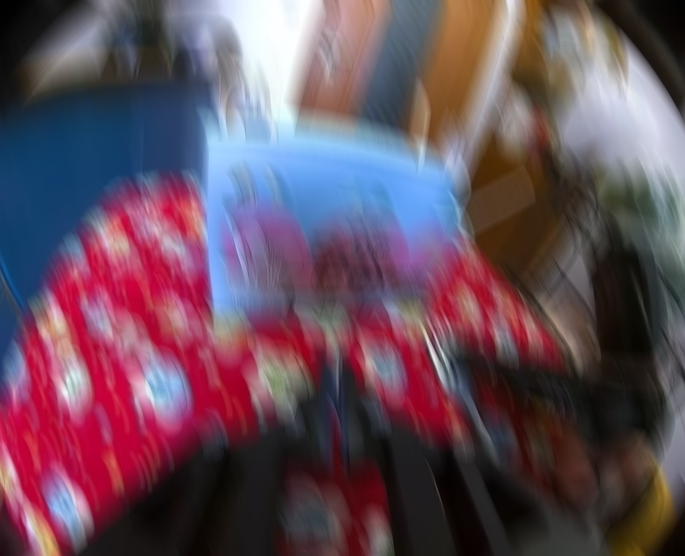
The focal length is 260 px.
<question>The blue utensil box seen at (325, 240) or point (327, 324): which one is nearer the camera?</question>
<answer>the blue utensil box seen at (325, 240)</answer>
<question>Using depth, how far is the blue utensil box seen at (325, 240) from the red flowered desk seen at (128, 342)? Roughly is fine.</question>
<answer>~15 centimetres</answer>
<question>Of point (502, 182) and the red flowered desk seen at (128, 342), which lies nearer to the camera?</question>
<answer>the red flowered desk seen at (128, 342)</answer>
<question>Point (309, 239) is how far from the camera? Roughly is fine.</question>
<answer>~15 centimetres</answer>
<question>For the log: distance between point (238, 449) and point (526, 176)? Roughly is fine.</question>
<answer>~108 centimetres</answer>
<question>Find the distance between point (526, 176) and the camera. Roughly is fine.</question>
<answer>~72 centimetres</answer>
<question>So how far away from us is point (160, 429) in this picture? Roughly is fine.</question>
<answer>~11 centimetres</answer>
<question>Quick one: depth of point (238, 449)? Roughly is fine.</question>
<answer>~7 centimetres</answer>
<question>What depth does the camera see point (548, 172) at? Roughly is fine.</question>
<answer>~61 centimetres</answer>
